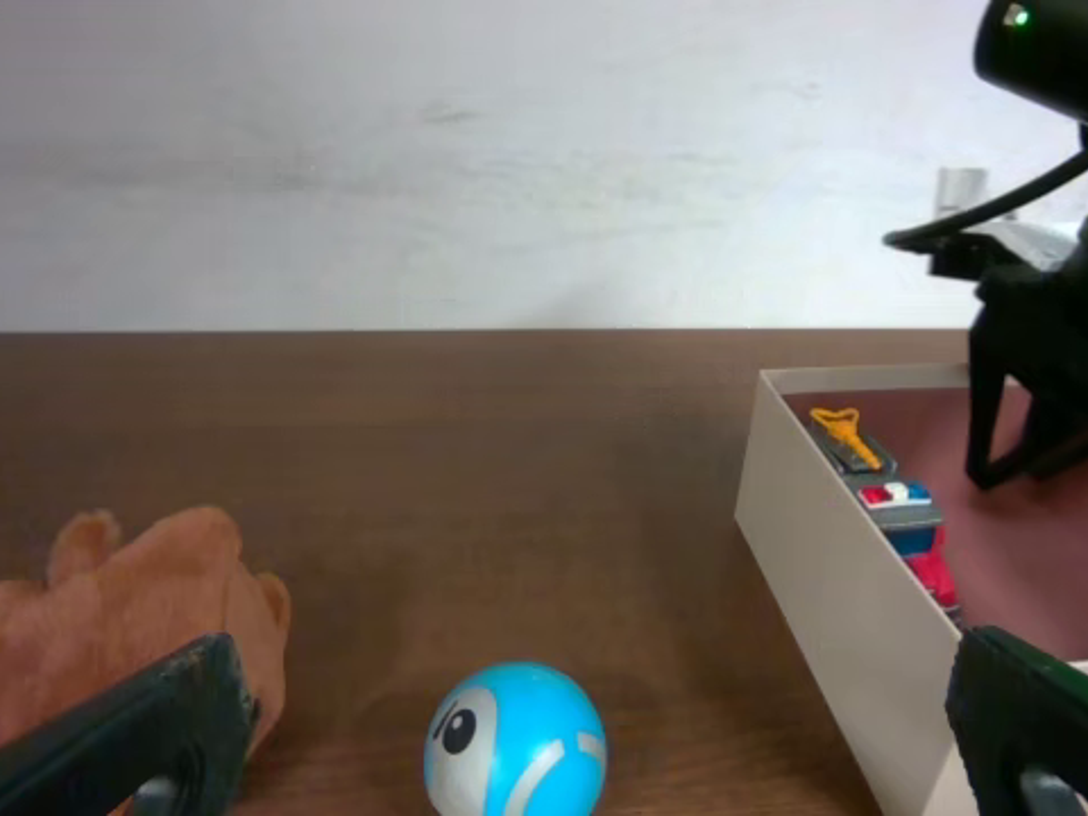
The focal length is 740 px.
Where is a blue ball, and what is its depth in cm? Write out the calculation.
Pixel: (517, 733)
Endpoints: (429, 740), (604, 740)
Size in pixels = 604 - 429 = 175 px
Physical size ≈ 5.5 cm
Distance = focal length * physical size / size in pixels = 740 * 5.5 / 175 = 23.3 cm
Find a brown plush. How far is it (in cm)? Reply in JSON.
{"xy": [32, 644], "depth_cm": 22.4}
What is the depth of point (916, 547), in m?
0.32
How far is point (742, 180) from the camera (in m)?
0.58
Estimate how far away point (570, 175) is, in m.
0.56
